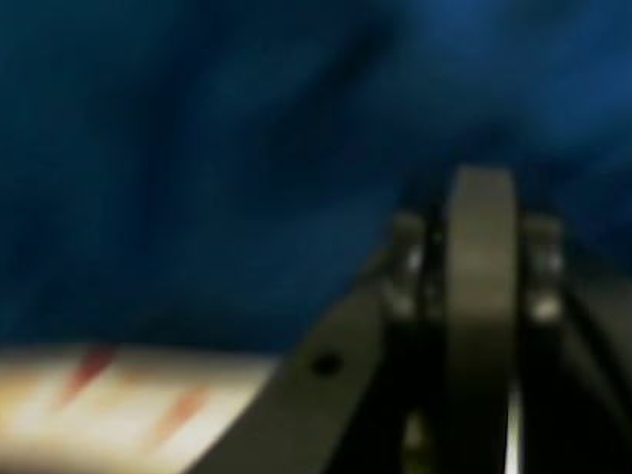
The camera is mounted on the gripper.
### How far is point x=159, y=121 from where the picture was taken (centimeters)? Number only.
20.5

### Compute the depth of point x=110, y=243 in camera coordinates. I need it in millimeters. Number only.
211

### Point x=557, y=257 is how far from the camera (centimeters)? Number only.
9.7

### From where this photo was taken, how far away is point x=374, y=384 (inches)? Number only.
3.3

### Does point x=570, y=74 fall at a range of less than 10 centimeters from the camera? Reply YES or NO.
NO.

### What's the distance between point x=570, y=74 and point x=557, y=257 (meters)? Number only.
0.088

